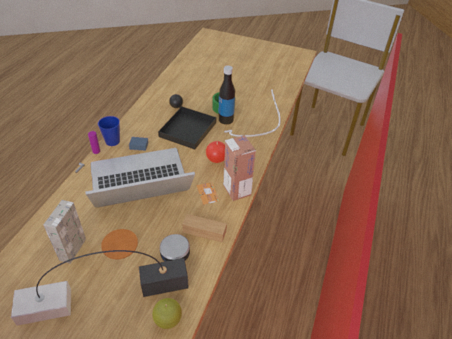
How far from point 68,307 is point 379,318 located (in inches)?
59.20

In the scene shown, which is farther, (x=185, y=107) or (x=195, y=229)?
(x=185, y=107)

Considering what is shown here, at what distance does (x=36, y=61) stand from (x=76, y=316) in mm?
2993

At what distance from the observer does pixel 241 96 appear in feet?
5.756

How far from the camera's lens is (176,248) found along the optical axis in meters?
1.168

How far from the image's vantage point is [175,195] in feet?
4.432

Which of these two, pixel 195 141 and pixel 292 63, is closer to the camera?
pixel 195 141

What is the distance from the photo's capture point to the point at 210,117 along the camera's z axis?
1616 millimetres

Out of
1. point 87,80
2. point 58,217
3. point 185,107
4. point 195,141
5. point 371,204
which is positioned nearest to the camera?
point 58,217

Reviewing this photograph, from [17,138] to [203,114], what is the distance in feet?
5.803

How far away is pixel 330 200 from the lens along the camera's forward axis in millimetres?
2499

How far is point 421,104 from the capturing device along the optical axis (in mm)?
3235

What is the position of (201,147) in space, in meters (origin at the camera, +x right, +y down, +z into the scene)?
(-0.088, -0.081, 1.521)

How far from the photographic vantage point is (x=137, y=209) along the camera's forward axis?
130.7 cm

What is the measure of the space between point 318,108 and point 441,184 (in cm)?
100.9

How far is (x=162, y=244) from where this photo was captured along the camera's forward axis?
117.4 centimetres

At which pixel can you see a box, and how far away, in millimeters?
(65, 231), 1096 millimeters

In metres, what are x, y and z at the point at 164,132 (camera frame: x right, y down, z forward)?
(-0.231, -0.139, 1.569)
